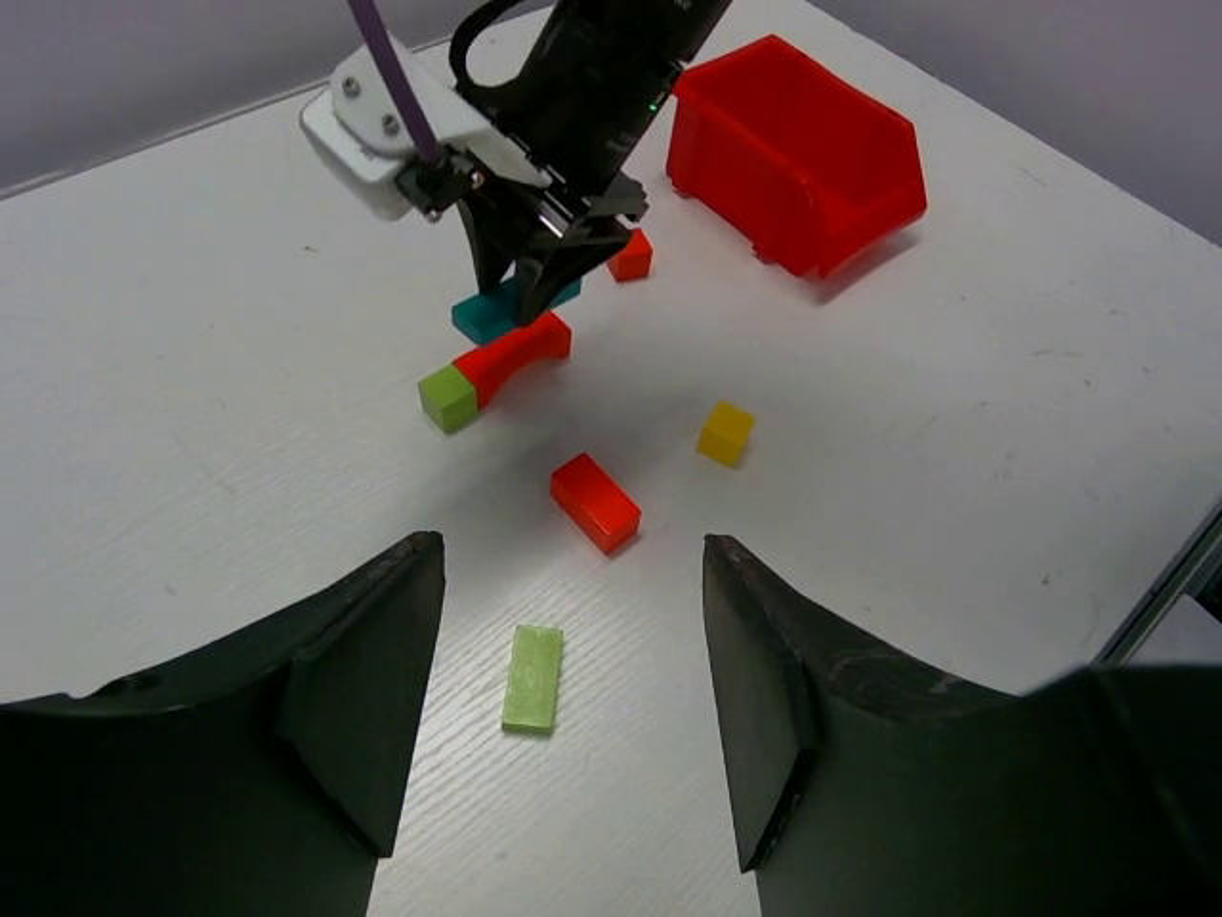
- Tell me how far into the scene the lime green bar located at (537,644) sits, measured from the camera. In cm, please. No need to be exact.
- Maybe 38cm.
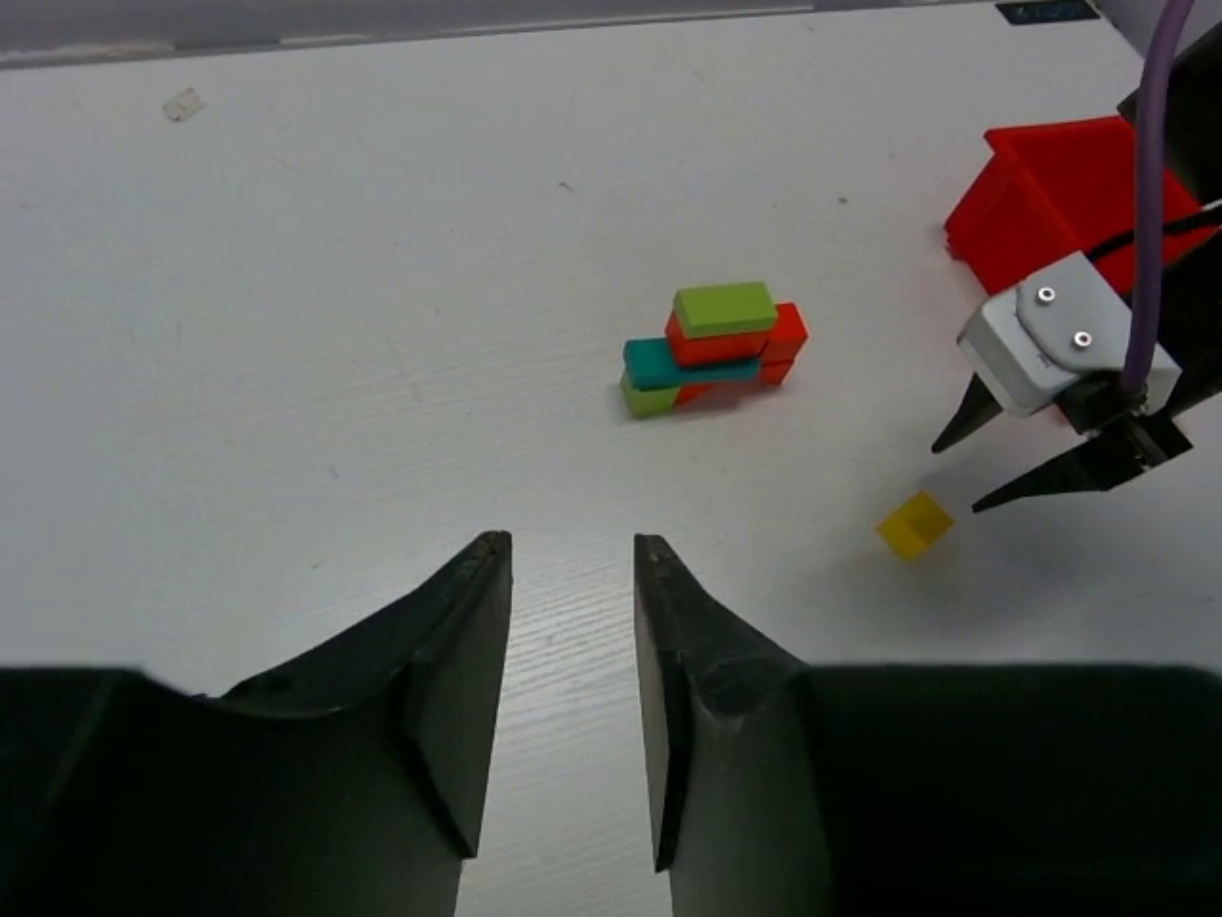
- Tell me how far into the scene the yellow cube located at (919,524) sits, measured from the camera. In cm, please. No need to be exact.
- Maybe 41cm.
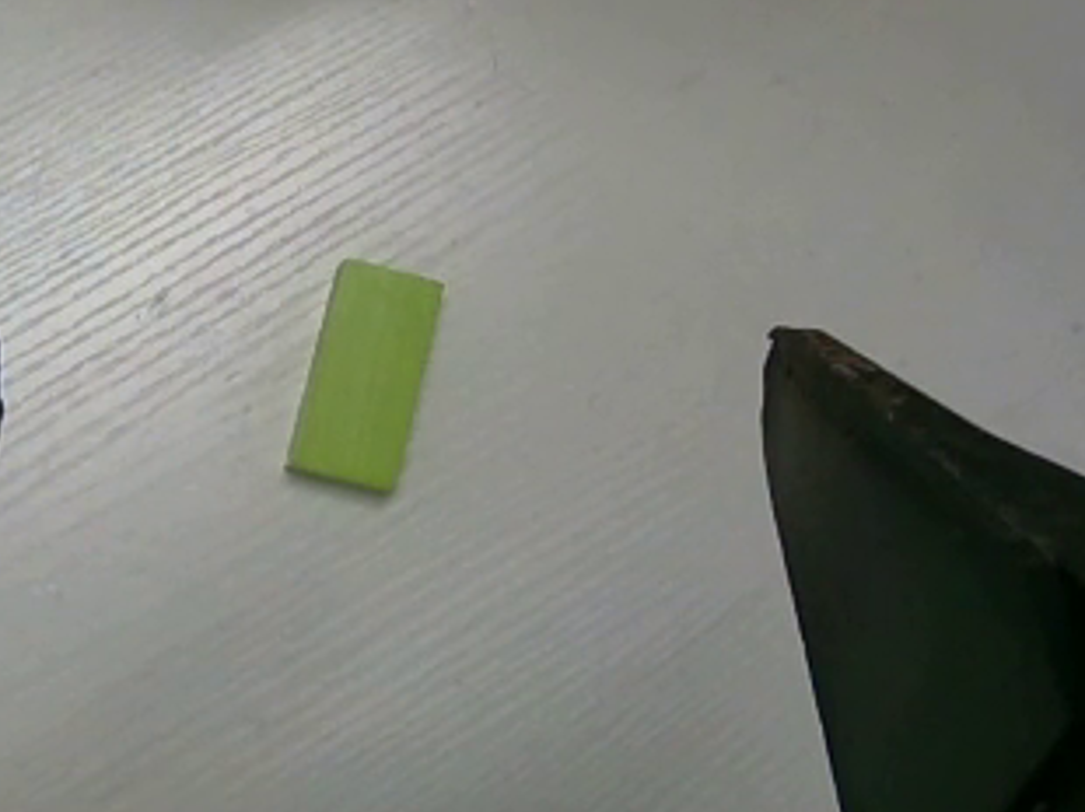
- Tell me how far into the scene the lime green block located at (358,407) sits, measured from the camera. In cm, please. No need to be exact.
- Maybe 31cm.
